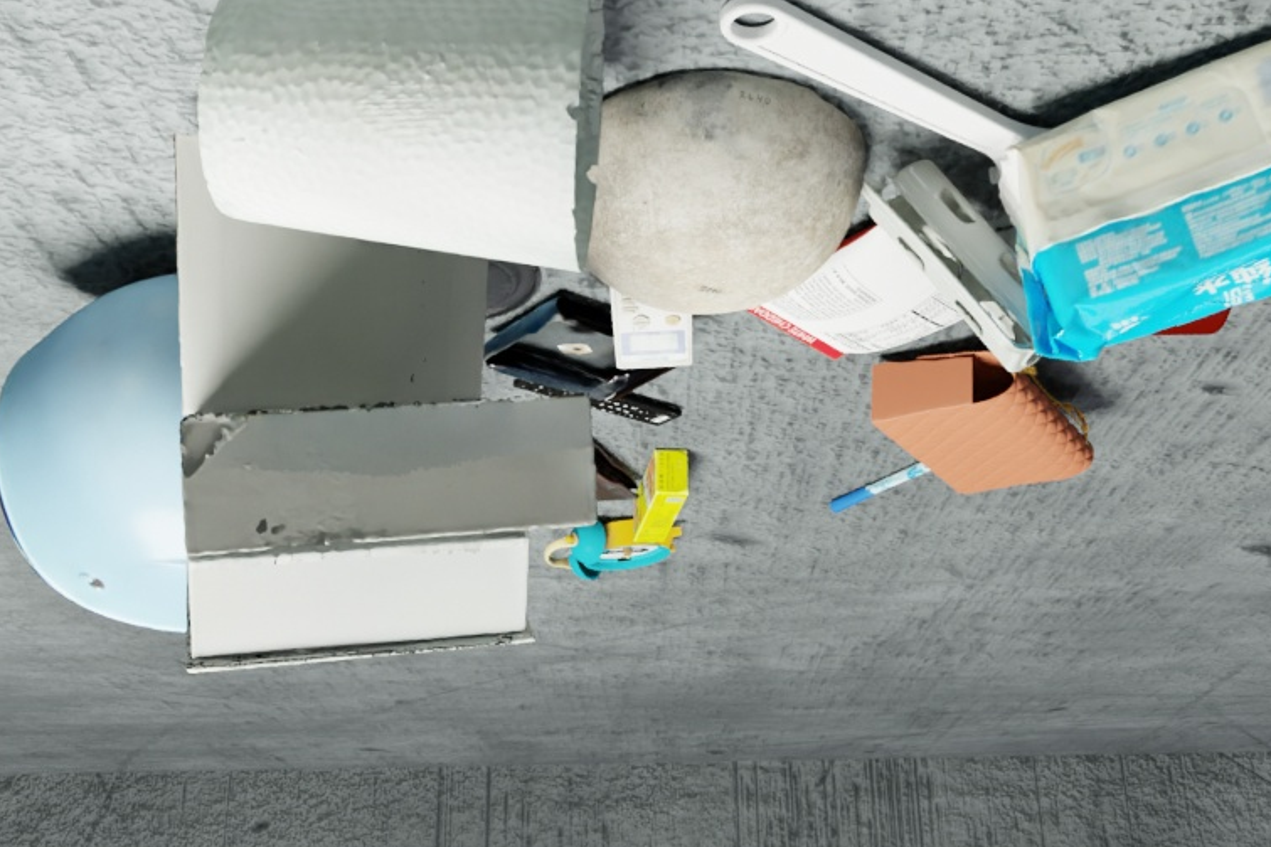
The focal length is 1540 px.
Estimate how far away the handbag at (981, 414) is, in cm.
113.8
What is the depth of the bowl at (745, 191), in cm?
83.1
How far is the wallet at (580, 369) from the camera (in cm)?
105.5
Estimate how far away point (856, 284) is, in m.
0.95
